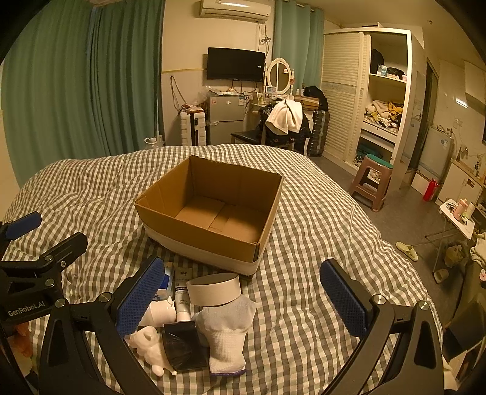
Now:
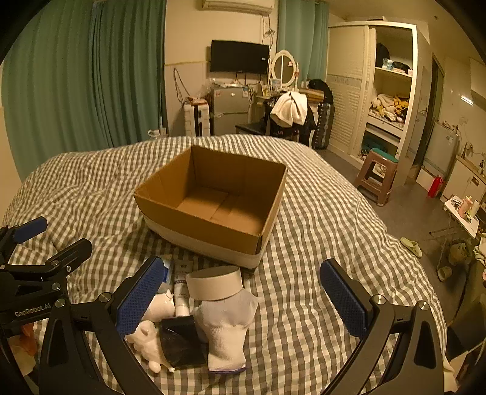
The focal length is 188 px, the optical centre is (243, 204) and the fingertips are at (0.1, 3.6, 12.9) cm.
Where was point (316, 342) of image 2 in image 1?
[313, 344]
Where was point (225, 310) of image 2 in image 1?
[225, 315]
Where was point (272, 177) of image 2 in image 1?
[268, 187]
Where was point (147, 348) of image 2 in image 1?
[150, 352]
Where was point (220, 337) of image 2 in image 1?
[221, 340]
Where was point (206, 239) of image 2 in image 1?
[205, 248]
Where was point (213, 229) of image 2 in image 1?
[211, 238]
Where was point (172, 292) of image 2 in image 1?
[174, 299]
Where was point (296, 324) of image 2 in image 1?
[293, 328]
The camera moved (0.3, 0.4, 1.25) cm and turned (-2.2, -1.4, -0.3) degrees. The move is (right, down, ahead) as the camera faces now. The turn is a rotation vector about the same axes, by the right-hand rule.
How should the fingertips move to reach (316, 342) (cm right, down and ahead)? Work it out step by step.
Match in image 1: (313, 344)
Lens distortion: too large to triangulate
Estimated depth ≈ 19.7 cm
Right of the camera ≈ 10.4 cm
Down from the camera ≈ 19.5 cm
Offset = (right, down, depth) − fingertips = (10.4, 19.5, 19.7) − (0.1, 3.6, 12.9) = (10.3, 15.9, 6.8) cm
Between the fingers? no
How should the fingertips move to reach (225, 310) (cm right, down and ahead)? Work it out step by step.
Match in image 1: (225, 315)
Lens distortion: too large to triangulate
Estimated depth ≈ 20.0 cm
Right of the camera ≈ -2.2 cm
Down from the camera ≈ 12.9 cm
Offset = (right, down, depth) − fingertips = (-2.2, 12.9, 20.0) − (0.1, 3.6, 12.9) = (-2.3, 9.3, 7.1) cm
Between the fingers? no
